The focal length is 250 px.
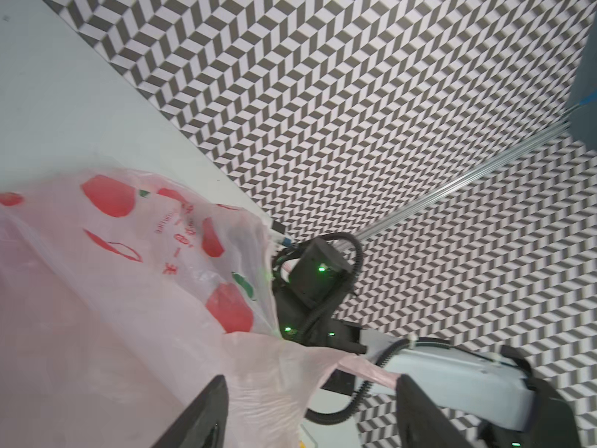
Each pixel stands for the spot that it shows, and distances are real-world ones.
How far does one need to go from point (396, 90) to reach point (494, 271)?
1.905 ft

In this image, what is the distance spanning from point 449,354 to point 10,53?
63.2 centimetres

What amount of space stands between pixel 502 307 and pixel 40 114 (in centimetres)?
103.9

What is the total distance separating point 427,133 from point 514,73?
0.222m

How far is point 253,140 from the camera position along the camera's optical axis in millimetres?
638

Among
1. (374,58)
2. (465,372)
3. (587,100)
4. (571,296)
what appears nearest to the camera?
(465,372)

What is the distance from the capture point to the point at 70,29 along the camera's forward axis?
0.429 meters

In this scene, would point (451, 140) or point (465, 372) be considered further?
point (451, 140)

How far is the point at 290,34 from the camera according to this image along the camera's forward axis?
49.6 cm

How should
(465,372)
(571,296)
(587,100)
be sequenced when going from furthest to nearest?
(587,100) > (571,296) > (465,372)

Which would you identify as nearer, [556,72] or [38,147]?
[38,147]

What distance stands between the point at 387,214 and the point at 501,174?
38.7 centimetres

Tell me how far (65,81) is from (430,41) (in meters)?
0.665

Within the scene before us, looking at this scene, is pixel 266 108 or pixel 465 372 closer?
pixel 465 372

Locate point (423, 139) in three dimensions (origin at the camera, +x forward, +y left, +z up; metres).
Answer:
(0.746, -0.365, 0.228)

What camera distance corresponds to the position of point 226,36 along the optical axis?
0.479m

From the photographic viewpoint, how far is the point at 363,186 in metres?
0.838

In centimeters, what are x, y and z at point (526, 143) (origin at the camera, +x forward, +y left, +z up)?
(84.2, -74.8, 24.7)

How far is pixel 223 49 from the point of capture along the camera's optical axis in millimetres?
493

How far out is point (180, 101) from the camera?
540 millimetres

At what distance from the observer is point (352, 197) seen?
2.839 ft

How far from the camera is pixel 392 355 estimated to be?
285 millimetres

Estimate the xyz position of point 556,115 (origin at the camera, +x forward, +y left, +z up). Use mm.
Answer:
(792, -793, 312)
